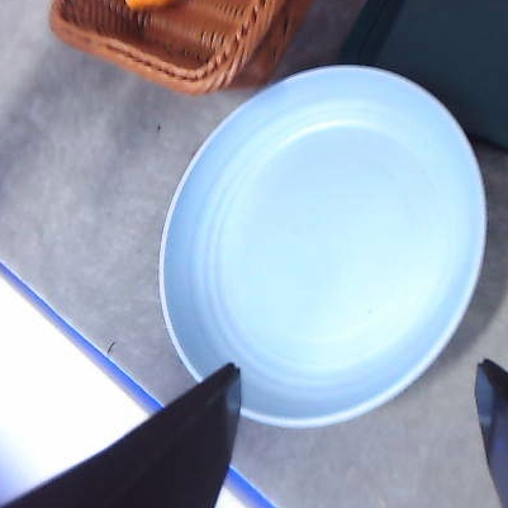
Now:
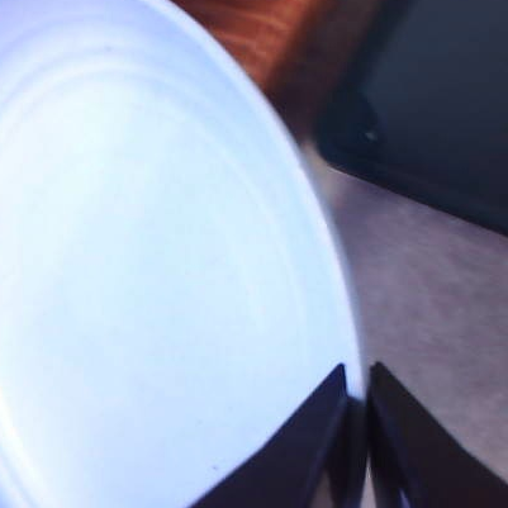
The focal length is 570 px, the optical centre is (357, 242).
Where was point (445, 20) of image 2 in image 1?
out of view
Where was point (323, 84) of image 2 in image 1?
[353, 6]
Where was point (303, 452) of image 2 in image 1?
on the gripper
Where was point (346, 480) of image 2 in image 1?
on the gripper
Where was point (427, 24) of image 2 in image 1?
out of view
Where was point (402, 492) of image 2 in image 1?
on the gripper
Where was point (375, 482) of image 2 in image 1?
on the gripper
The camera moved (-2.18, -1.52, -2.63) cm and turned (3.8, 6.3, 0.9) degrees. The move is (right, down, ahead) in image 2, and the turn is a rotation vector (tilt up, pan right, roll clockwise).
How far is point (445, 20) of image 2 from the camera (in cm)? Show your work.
Same point in image 1: out of view, so can't triangulate
Depth by eye ≈ 37.4 cm
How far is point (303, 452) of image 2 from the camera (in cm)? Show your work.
Same point in image 1: it moves with the camera, so can't triangulate
Depth by eye ≈ 8.3 cm
